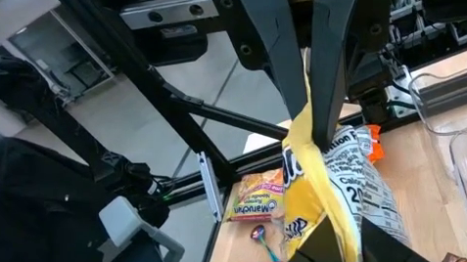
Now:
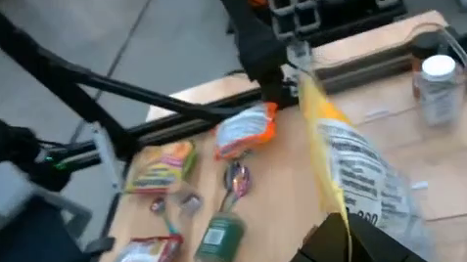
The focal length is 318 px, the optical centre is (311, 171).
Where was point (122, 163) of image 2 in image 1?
[222, 193]
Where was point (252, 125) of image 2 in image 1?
[356, 147]
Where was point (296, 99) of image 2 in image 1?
[401, 120]
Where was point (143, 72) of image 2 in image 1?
hidden
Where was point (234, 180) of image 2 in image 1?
hidden
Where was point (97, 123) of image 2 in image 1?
[203, 153]
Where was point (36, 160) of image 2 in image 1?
[149, 191]
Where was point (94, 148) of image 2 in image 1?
[196, 180]
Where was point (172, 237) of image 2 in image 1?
out of view
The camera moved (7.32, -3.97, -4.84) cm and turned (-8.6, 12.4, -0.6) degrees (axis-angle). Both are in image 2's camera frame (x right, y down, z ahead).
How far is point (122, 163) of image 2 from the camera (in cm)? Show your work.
Same point in image 1: (222, 193)
Lens distortion: small
Corrected for the turn = (222, 193) rotated by (8.6, -12.4, 0.6) degrees = (141, 143)
Disparity in y = 143 - 163 = -20 px
Pixels from centre = 143 - 171 = -28 px
Depth = (focal length * move down - pixels from centre * move ahead) / disparity = (318 * (-3.97) - (-28) * (-4.84)) / (-20) = (-1262.46 - 135.52) / (-20) = -1397.98 / (-20) = 69.9 cm
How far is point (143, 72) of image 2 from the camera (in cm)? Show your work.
Same point in image 1: hidden, so can't triangulate
Depth: about 277.2 cm
